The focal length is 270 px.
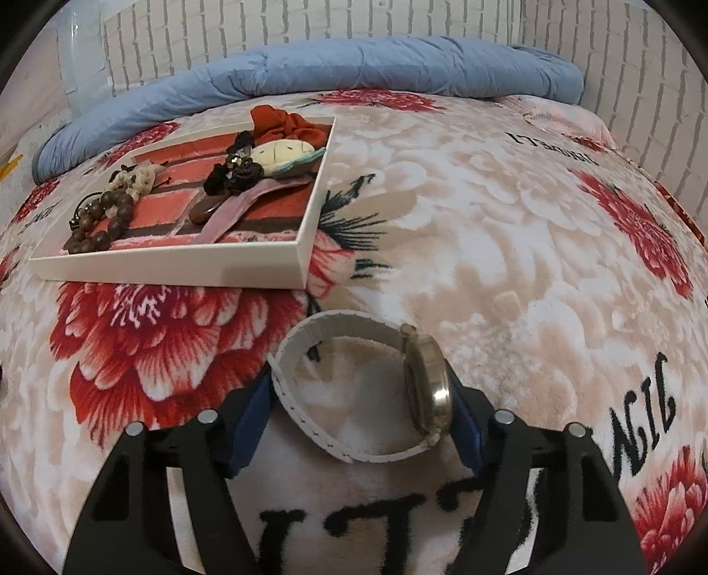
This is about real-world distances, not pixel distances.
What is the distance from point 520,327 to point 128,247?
0.293m

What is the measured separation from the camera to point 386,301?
147mm

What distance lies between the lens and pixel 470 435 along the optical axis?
0.230 feet

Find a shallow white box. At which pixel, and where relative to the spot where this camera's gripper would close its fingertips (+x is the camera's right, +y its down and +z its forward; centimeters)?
(176,265), offset (-10.3, -5.1, 0.3)

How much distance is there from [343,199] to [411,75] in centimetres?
58.0

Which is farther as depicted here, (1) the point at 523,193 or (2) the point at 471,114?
(2) the point at 471,114

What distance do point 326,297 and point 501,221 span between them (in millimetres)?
147

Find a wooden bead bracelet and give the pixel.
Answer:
(102,220)

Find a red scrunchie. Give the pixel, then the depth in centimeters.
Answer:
(283, 124), 24.5 centimeters

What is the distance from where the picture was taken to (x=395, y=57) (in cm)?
49.9

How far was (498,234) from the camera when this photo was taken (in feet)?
0.582

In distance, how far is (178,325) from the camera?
13.5cm

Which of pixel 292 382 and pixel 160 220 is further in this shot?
pixel 160 220

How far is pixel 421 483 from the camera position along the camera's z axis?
0.287 feet

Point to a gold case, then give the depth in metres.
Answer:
[428,385], 0.086 metres

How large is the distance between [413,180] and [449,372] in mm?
183

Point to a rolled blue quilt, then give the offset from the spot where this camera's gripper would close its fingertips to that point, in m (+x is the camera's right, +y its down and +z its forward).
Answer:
[309, 66], offset (-0.112, -0.582, 0.363)

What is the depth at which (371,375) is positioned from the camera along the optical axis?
4.79 inches

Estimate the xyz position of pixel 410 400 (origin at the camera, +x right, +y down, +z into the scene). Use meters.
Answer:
(0.024, 0.046, 0.107)

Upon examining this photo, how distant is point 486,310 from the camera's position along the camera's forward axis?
0.139 meters

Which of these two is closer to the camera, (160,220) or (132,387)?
(132,387)

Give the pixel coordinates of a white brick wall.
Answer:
(309, 22)

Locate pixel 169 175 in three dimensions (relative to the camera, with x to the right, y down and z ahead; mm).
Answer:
(-227, -141, 255)
